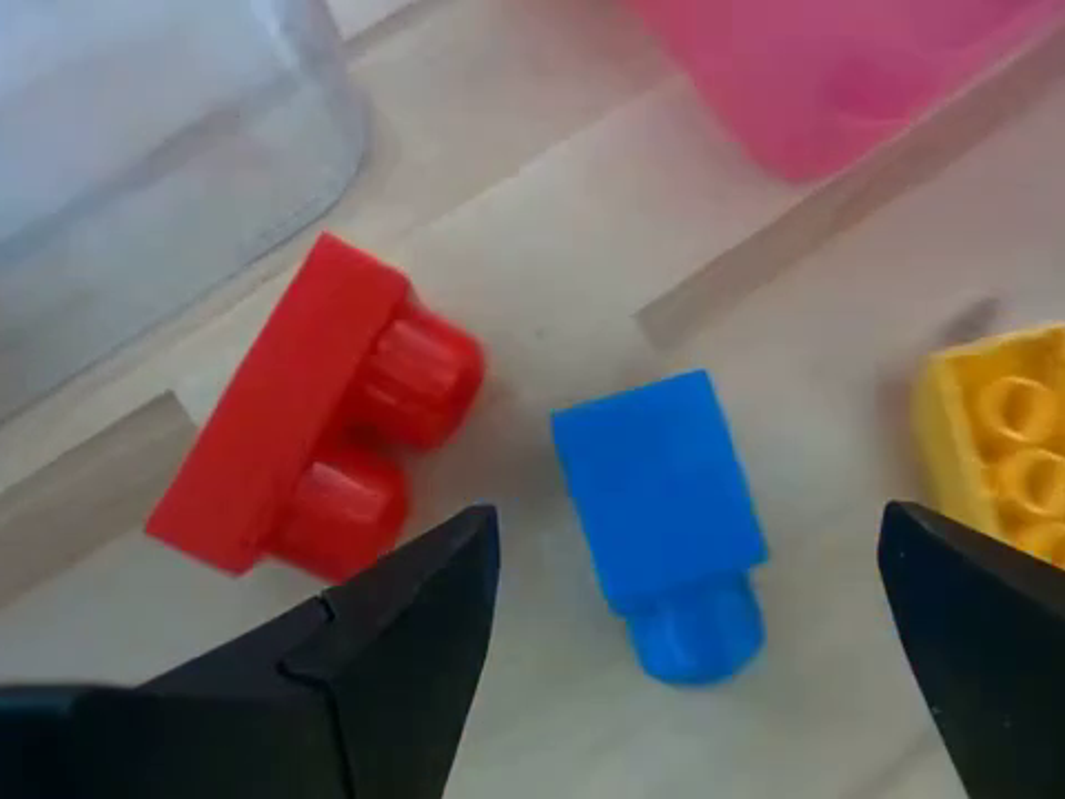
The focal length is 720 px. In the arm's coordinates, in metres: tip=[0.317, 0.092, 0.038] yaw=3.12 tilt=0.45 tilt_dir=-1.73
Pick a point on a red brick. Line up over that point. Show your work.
Red brick: pixel (316, 411)
Spot straight below the gripper: (678, 522)
Gap right in the image: about -0.066 m
Gap up in the image: about 0.020 m
Image right, in the arm's axes = (cos(yaw), sin(yaw)) = (cos(3.12), sin(3.12)) = (-1.000, 0.022)
Image up, in the arm's axes = (-sin(yaw), cos(yaw)) = (-0.022, -1.000)
Move = gap right * image right + gap up * image up = -0.066 * (-1.000, 0.022) + 0.020 * (-0.022, -1.000) = (0.066, -0.021) m
New position = tip + move = (0.317, 0.092) + (0.066, -0.021) = (0.383, 0.071) m
Distance to move = sqrt(0.066^2 + (-0.021)^2) = 0.069 m
Lined up before the move (within 0.02 m)? 0.069 >= 0.02, so no
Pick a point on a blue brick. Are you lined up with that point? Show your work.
Blue brick: pixel (662, 522)
Spot straight below the gripper: (678, 522)
Gap right in the image: about -0.003 m
Gap up in the image: about 0.000 m
Image right, in the arm's axes = (cos(yaw), sin(yaw)) = (cos(3.12), sin(3.12)) = (-1.000, 0.022)
Image up, in the arm's axes = (-sin(yaw), cos(yaw)) = (-0.022, -1.000)
Move = gap right * image right + gap up * image up = -0.003 * (-1.000, 0.022) + 0.000 * (-0.022, -1.000) = (0.003, 0.000) m
New position = tip + move = (0.317, 0.092) + (0.003, 0.000) = (0.320, 0.092) m
Distance to move = sqrt(0.003^2 + 0.000^2) = 0.003 m
Lined up (within 0.02 m)? 0.003 < 0.02, so yes
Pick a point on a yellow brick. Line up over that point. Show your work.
Yellow brick: pixel (1035, 453)
Spot straight below the gripper: (678, 522)
Gap right in the image: about 0.076 m
Gap up in the image: about 0.013 m
Image right, in the arm's axes = (cos(yaw), sin(yaw)) = (cos(3.12), sin(3.12)) = (-1.000, 0.022)
Image up, in the arm's axes = (-sin(yaw), cos(yaw)) = (-0.022, -1.000)
Move = gap right * image right + gap up * image up = 0.076 * (-1.000, 0.022) + 0.013 * (-0.022, -1.000) = (-0.076, -0.011) m
New position = tip + move = (0.317, 0.092) + (-0.076, -0.011) = (0.241, 0.081) m
Distance to move = sqrt((-0.076)^2 + (-0.011)^2) = 0.077 m
Lined up before the move (within 0.02 m)? 0.077 >= 0.02, so no
